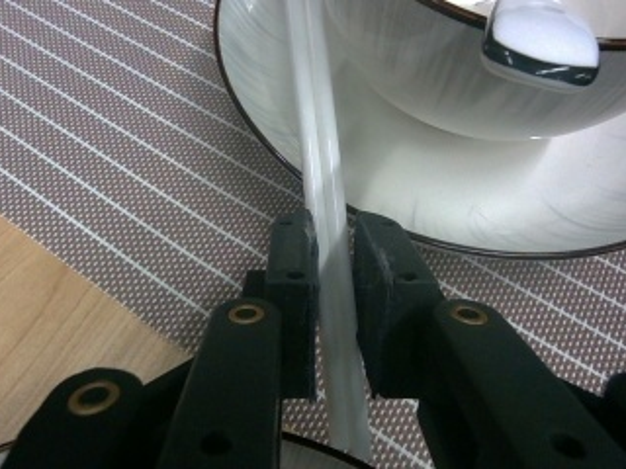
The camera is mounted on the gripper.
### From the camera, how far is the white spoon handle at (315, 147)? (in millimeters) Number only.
107

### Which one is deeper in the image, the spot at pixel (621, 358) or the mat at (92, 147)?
mat at (92, 147)

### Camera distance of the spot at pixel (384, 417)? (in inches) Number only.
4.7

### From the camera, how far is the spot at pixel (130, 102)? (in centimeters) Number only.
16.6

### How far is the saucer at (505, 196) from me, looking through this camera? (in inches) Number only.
5.8

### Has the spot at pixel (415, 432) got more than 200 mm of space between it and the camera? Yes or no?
no

